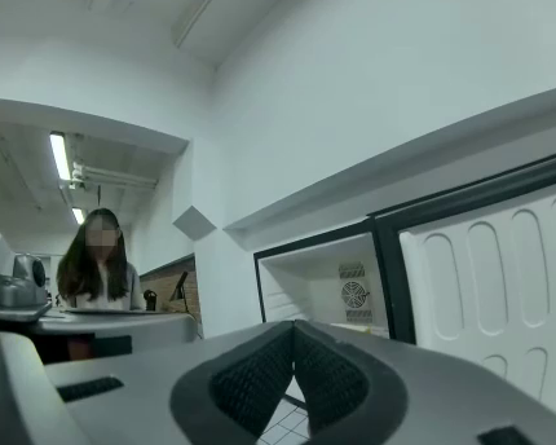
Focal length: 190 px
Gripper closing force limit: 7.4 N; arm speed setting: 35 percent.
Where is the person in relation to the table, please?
Behind the table
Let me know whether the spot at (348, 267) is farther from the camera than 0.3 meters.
Yes.
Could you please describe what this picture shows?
A wide-angle view from a gripper shows an indoor room with white walls, an open white compartment with dark edges on the right, and a person with long dark hair at a table on the left.
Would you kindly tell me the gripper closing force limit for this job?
The gripper closing force limit is 7.4 N.
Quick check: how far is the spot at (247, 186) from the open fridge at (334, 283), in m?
About 0.650 meters.
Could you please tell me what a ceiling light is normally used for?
It is normally used to light up a room.
